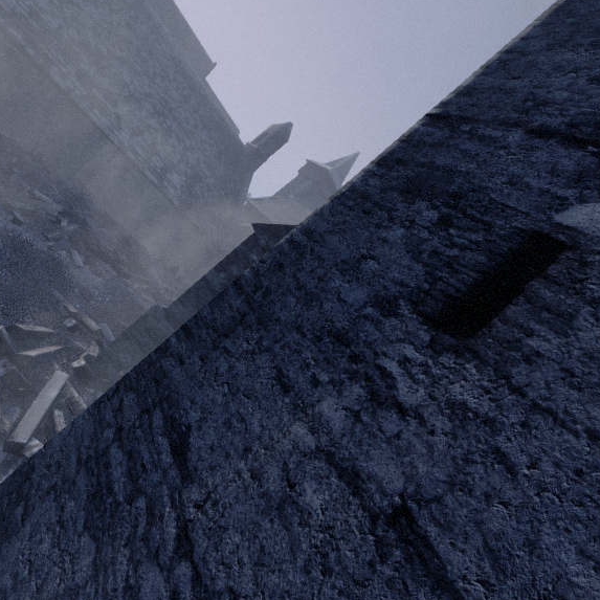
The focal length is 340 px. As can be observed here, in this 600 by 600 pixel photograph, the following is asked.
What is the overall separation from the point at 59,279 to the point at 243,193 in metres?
17.5

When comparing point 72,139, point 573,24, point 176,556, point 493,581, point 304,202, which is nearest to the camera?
point 493,581

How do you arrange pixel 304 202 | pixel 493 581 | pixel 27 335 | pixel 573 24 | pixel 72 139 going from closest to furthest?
pixel 493 581 < pixel 573 24 < pixel 27 335 < pixel 72 139 < pixel 304 202

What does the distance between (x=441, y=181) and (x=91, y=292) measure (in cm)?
1033

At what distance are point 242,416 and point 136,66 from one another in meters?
21.5

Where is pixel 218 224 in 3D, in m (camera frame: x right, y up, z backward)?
(-5.24, 4.92, -21.53)

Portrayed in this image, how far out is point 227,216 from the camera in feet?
72.0

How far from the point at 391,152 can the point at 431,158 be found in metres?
0.44

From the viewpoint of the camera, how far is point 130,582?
6.50 ft

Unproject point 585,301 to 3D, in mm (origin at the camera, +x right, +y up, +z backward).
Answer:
(1422, -1, -1632)

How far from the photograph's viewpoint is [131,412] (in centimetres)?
276

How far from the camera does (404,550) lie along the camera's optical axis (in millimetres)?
1465

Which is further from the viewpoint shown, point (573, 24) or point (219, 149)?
point (219, 149)

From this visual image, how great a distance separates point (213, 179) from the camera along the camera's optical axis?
70.6ft

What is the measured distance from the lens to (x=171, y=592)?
1.84 metres

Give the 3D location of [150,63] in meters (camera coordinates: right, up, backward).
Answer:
(-8.21, 13.05, -18.08)

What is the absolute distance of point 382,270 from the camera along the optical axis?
7.66ft

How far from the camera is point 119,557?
2.10 metres

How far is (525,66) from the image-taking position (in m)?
2.82

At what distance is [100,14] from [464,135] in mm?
21087

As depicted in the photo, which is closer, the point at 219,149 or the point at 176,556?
the point at 176,556

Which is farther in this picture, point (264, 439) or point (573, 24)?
point (573, 24)

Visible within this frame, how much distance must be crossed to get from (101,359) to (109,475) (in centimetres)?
488
